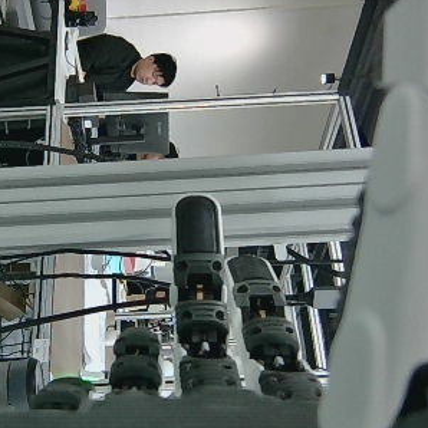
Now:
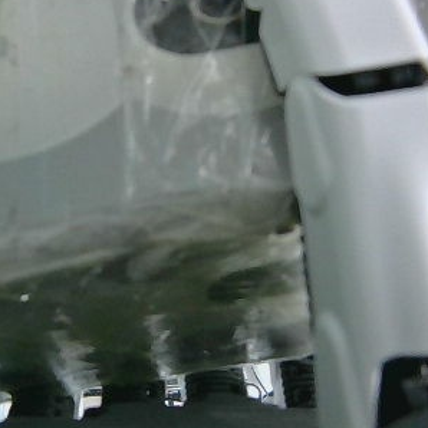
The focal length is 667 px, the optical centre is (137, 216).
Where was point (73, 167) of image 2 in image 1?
out of view
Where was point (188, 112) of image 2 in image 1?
out of view
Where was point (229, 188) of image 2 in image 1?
out of view
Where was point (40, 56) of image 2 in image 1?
out of view
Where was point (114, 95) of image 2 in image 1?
out of view
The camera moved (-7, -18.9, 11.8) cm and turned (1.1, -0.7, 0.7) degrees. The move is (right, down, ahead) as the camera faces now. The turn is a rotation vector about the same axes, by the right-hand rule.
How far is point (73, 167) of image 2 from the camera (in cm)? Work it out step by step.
Match in image 1: out of view, so can't triangulate
Depth by eye ≈ 13.9 cm
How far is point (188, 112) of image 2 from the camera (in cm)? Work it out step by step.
Match in image 1: out of view, so can't triangulate
Depth by eye ≈ 14.3 cm
